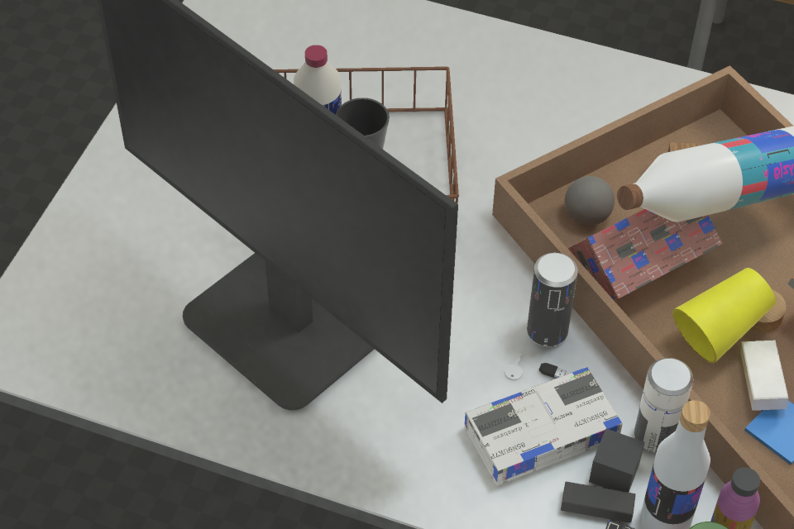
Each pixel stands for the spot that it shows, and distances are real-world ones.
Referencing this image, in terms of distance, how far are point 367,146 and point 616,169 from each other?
2.298 feet

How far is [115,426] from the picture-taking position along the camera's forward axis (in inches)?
77.27

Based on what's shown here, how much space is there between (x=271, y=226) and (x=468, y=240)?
1.176 feet

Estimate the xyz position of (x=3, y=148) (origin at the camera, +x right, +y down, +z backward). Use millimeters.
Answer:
(-790, -233, -3213)

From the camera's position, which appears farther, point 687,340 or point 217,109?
point 687,340

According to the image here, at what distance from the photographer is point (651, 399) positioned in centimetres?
186.7

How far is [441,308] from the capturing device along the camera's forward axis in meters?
1.700

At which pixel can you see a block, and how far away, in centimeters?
(598, 502), 187.9 centimeters

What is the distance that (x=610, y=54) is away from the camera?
7.772 feet

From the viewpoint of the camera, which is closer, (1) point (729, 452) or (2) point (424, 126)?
(1) point (729, 452)

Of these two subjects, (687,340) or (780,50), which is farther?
(780,50)

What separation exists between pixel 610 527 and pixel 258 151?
591mm

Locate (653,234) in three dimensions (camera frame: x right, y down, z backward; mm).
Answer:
(328, -39, -2044)

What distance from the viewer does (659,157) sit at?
199.7 cm

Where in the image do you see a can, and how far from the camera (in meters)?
[552, 299], 1.959 meters

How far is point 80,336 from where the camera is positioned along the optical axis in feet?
6.712

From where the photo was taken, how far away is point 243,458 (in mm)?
1937

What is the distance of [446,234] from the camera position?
160.0cm

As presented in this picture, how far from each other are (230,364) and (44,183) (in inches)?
50.04
